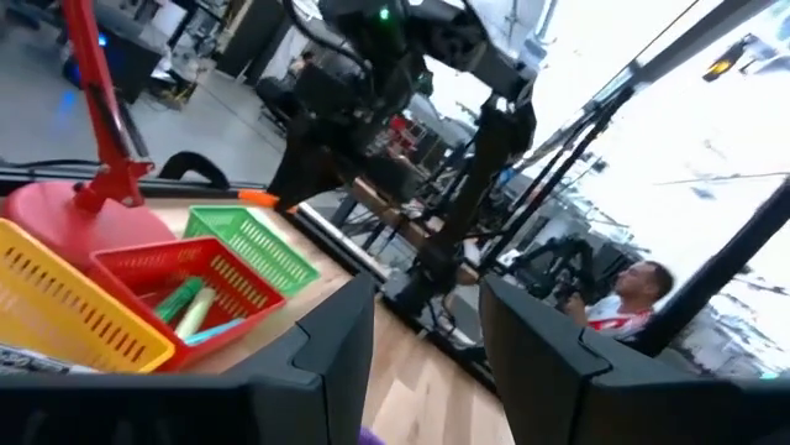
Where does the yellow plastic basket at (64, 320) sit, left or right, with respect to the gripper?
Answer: Left
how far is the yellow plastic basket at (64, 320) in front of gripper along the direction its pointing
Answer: Around 13.8 cm
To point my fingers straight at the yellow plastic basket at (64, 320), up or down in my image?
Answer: Down
